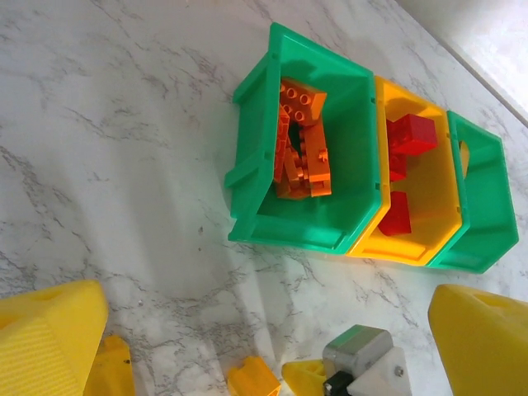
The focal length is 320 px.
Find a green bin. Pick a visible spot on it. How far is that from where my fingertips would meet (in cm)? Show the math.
Where the fingertips would meet: at (266, 297), depth ≈ 9.5 cm
Green bin: at (331, 74), depth ≈ 31.5 cm
Forward = object depth − fingertip depth = 31.5 − 9.5 = 22.0 cm
Right of the fingertips ≈ 6.6 cm
Down from the fingertips ≈ -14.9 cm
Total distance = √(forward² + right² + down²) = √(22.0² + 6.6² + (-14.9)²) = 27.4 cm
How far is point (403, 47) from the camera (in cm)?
51.0
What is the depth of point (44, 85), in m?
0.244
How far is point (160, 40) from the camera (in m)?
0.302
